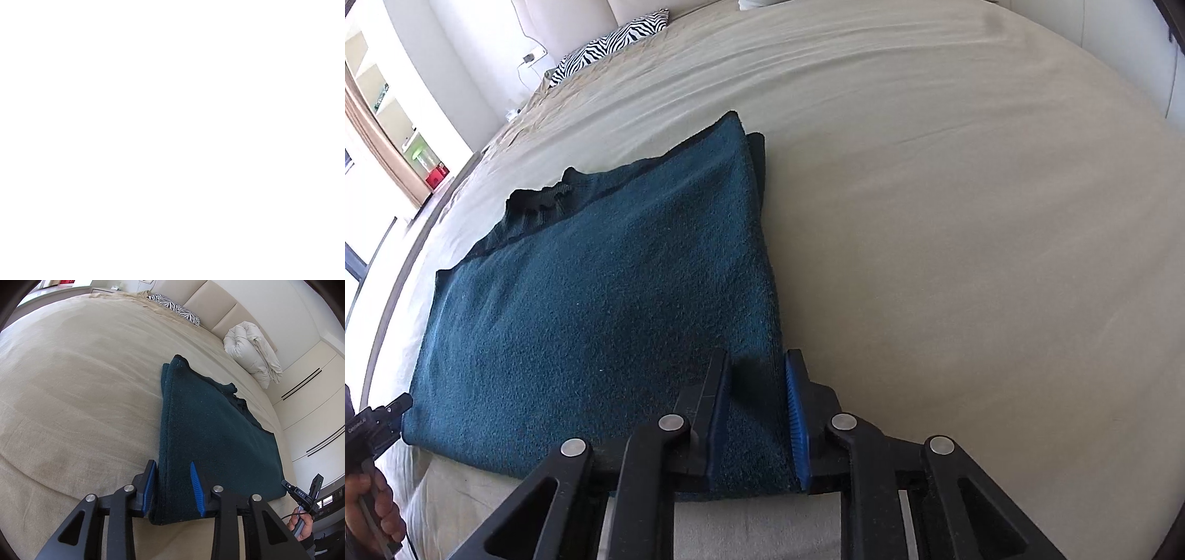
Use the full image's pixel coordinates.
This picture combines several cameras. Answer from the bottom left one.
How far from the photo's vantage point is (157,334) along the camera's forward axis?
281 mm

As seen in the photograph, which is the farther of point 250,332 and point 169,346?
point 250,332

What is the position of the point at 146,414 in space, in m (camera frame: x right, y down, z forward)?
(-0.028, -0.014, 0.139)

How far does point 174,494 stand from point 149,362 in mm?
187

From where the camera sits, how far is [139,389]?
149 mm

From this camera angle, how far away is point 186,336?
43.6 centimetres

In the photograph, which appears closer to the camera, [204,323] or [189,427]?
[189,427]

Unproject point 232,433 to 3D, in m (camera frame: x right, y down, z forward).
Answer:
(0.101, 0.010, 0.208)

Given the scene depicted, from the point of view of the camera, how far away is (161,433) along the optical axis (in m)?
0.14

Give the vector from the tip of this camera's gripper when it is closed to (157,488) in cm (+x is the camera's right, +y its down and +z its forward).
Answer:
(-1.3, 1.7, -2.9)

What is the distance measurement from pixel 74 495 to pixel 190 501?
0.10 metres

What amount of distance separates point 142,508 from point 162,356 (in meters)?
0.24

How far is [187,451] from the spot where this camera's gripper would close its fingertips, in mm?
20

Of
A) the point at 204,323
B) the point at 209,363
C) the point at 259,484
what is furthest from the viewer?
the point at 204,323

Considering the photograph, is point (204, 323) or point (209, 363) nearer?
point (209, 363)

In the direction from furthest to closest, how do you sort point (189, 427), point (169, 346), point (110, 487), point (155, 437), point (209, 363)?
point (209, 363), point (169, 346), point (189, 427), point (155, 437), point (110, 487)

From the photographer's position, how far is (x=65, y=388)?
90 mm

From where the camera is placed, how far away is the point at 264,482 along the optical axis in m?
0.22

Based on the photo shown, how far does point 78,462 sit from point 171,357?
252 mm

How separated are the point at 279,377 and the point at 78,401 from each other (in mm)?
1527

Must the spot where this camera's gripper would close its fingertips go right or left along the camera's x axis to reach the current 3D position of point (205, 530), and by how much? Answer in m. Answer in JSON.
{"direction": "right", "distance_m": 0.036}

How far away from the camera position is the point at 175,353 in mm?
272

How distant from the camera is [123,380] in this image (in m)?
0.14

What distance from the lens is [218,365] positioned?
45.2cm

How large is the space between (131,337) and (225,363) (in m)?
0.54

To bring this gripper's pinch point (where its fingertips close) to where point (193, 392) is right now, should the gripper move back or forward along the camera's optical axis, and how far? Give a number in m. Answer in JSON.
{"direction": "forward", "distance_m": 0.071}

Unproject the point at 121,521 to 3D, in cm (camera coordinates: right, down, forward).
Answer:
(-2.5, 4.5, 4.8)
